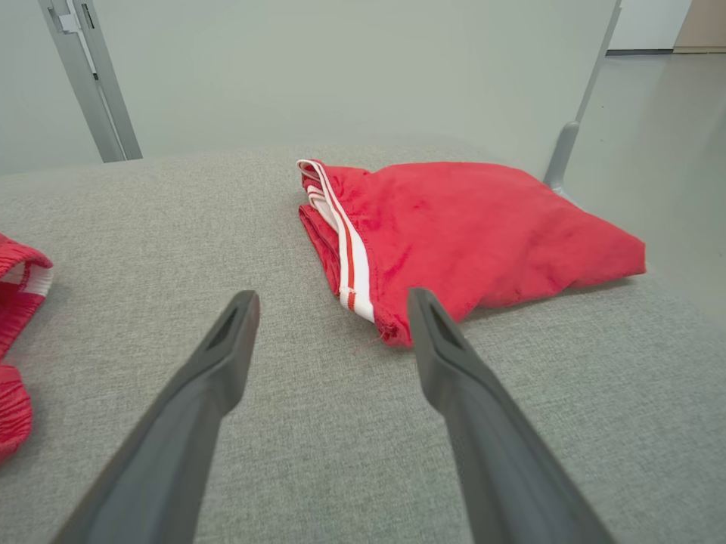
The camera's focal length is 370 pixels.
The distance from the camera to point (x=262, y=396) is 7.1 in.
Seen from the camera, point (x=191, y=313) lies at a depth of 8.3 in.
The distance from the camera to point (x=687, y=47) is 143.4 in.
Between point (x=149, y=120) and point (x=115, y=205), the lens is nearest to point (x=115, y=205).
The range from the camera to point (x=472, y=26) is 28.5 in.
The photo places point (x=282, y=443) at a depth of 6.5 in.
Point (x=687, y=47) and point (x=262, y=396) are 200.7 in apart.
